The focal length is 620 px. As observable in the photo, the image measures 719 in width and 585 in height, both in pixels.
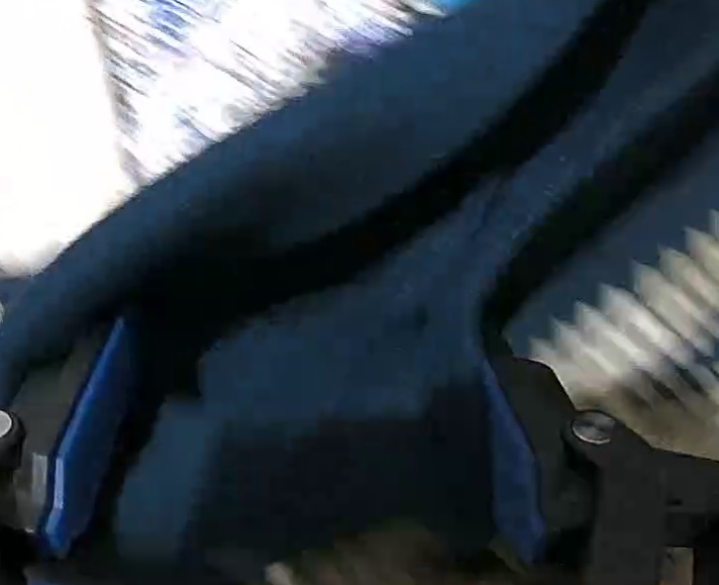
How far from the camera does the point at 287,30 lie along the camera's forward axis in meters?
0.266

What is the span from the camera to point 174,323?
11.2 centimetres

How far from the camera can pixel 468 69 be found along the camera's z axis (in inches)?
4.00

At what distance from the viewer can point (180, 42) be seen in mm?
304

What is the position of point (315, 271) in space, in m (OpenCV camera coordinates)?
(-0.008, -0.004, 0.117)

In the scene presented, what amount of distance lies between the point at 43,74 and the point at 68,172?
56mm

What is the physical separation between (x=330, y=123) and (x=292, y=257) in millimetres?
27

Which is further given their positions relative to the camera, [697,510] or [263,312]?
[263,312]

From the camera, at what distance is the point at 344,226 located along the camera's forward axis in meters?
0.112

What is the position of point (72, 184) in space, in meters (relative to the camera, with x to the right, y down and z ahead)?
(-0.151, -0.052, 0.297)

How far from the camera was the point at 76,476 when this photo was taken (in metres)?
0.075

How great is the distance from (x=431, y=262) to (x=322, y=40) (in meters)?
0.172

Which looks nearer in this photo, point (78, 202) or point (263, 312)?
point (263, 312)

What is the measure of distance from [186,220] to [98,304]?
0.81 inches

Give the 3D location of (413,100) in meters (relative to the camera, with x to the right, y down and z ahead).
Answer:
(0.009, -0.032, 0.101)

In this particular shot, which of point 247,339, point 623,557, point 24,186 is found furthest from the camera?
point 24,186

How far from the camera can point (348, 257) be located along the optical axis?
11.7 centimetres

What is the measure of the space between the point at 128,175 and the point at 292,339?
0.712ft

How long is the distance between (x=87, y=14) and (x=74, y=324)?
0.277 metres

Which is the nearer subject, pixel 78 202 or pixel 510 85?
pixel 510 85

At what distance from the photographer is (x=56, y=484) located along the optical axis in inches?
2.74

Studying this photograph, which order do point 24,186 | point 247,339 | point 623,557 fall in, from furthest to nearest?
point 24,186
point 247,339
point 623,557

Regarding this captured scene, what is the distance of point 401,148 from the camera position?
10.4 cm
